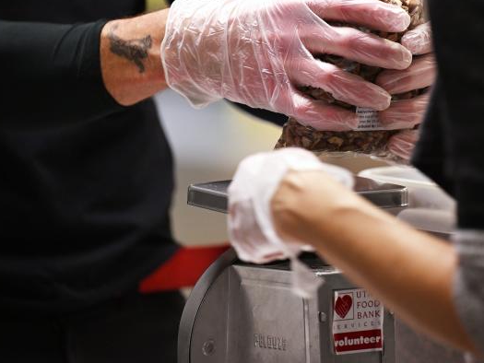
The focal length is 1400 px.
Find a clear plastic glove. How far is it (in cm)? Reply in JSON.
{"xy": [281, 51], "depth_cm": 113.7}
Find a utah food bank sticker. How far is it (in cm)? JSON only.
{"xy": [357, 322], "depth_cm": 107.0}
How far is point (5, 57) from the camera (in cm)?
120.6
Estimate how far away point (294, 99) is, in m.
1.132
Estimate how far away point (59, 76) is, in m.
1.198
